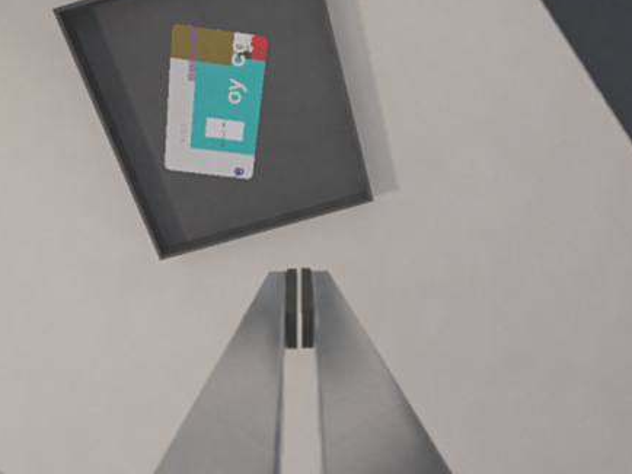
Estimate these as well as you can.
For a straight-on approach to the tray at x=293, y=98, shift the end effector 0.2 cm left and 0.1 cm up.
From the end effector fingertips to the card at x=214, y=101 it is 20.2 cm.
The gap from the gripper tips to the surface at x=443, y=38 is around 22.8 cm.
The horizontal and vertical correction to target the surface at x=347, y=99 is 2.9 cm right and 0.3 cm up.
